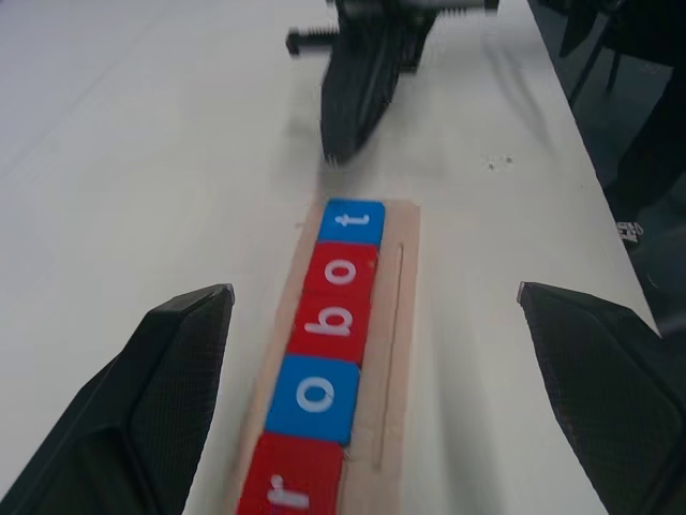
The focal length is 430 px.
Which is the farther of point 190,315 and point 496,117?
point 496,117

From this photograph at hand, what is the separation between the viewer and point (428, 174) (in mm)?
258

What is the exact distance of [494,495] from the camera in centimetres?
14.5

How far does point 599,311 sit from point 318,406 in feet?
0.30

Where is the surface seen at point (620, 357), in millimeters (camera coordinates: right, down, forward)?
(45, 16, 67)

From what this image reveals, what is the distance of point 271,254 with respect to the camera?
8.60 inches

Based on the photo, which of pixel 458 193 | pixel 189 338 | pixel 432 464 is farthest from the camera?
pixel 458 193

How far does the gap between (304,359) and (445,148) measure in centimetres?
18.1

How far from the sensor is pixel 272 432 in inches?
5.31

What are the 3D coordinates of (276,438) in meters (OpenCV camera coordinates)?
(-0.021, 0.057, 0.134)

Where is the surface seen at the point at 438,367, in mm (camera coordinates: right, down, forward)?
(40, 45, 177)

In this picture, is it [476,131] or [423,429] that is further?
[476,131]

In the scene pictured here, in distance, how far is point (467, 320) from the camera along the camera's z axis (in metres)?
0.19

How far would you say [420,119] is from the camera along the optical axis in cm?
29.3

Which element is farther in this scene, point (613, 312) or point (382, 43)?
point (382, 43)

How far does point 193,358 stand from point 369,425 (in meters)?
0.09

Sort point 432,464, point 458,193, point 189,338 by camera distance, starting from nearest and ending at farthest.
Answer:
point 189,338 < point 432,464 < point 458,193

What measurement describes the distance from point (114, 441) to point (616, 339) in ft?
0.26

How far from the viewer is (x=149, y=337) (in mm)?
70

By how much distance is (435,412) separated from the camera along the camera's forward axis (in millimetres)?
165

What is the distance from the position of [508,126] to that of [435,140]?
0.05 meters

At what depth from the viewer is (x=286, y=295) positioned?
194 millimetres

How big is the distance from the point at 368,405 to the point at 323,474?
0.03 meters
